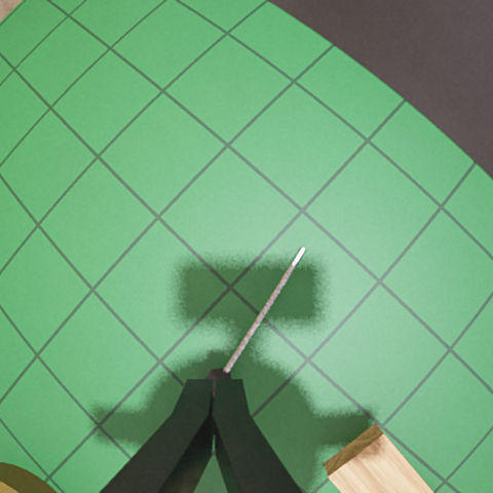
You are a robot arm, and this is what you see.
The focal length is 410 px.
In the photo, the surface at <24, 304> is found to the left of the gripper.
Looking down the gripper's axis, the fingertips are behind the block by 0.030 m.
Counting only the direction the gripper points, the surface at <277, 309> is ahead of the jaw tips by 0.077 m.
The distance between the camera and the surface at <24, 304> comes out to 0.208 m.
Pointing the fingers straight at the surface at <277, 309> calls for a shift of 0.025 m to the right and 0.001 m up.
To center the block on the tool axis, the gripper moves 0.068 m to the right and 0.063 m down.
